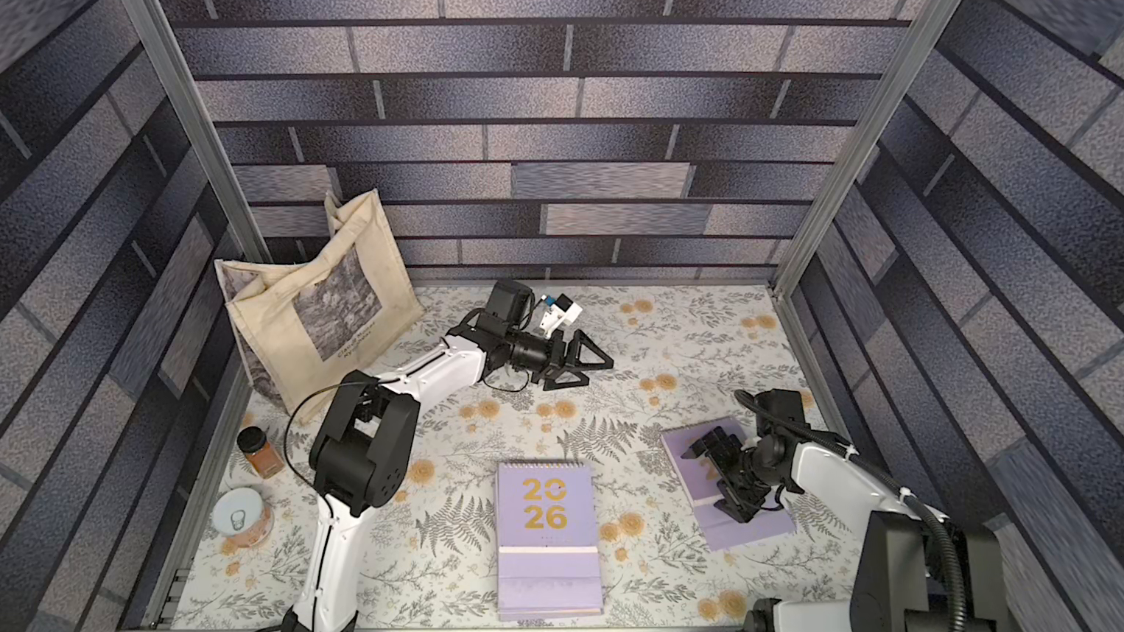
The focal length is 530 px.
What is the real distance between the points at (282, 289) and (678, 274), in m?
0.875
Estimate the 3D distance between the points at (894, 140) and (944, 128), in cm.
10.3
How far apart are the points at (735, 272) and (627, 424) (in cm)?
51.6
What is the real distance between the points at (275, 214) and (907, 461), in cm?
126.3
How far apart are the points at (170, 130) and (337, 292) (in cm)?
38.2
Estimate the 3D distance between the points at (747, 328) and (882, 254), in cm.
28.5
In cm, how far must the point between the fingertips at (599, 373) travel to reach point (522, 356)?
13.8
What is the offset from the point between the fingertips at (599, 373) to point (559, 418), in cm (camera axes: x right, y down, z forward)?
-5.0, 9.6, 13.6
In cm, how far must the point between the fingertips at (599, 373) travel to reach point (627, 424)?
18.8
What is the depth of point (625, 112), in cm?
96.9
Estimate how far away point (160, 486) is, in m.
0.877
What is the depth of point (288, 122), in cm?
96.8
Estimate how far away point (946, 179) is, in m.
0.808
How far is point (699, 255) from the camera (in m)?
1.232
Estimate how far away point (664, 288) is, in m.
1.234
